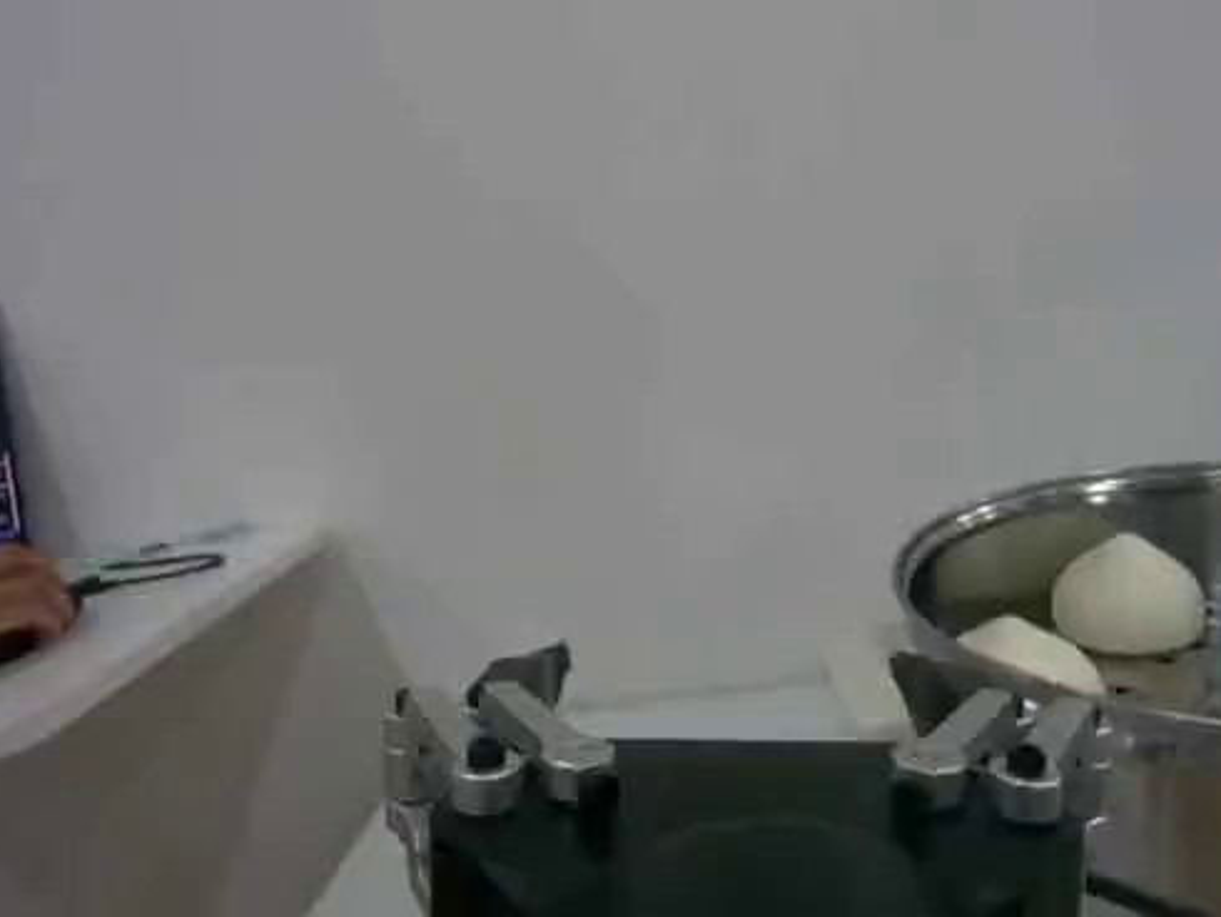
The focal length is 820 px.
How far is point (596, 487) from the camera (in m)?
0.744
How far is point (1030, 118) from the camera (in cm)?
64.4
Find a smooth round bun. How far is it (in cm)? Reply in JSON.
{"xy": [1127, 594], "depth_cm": 41.7}
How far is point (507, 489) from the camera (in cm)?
75.2
